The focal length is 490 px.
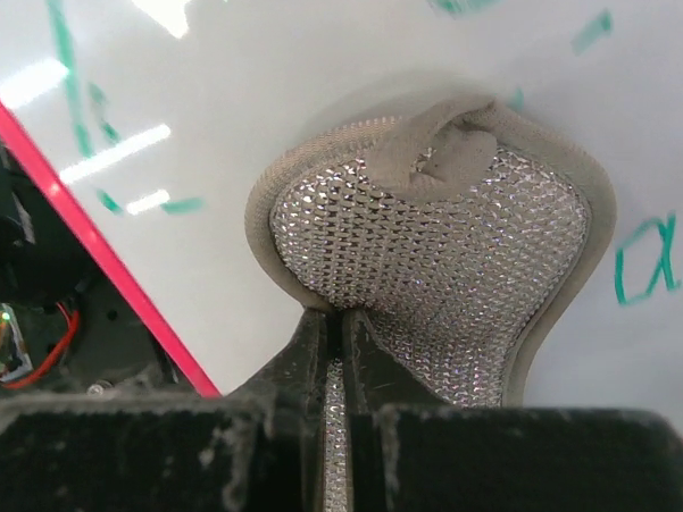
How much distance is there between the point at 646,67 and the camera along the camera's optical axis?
0.124 metres

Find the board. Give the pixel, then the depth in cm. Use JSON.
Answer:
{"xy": [306, 75], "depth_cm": 11.7}

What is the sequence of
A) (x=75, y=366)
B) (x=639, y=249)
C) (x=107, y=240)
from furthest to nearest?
(x=75, y=366) > (x=639, y=249) > (x=107, y=240)

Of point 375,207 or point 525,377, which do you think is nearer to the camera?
point 375,207

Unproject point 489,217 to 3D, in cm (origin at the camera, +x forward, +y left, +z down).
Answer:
(12.4, -3.7, -1.0)

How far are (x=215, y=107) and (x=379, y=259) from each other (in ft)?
0.183

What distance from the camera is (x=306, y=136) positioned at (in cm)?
12.5

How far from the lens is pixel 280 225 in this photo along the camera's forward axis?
12.5cm

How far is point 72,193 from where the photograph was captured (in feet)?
0.413

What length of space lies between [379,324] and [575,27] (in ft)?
0.295

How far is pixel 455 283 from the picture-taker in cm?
13.3

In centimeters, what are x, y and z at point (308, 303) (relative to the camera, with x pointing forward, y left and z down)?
(13.4, 0.9, 1.3)

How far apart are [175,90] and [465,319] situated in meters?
0.097

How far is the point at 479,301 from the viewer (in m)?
0.136

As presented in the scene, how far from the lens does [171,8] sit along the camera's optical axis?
0.348ft

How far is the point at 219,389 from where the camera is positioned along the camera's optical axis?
0.166m

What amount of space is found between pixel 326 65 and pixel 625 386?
173mm

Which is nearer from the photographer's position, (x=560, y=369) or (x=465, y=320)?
(x=465, y=320)
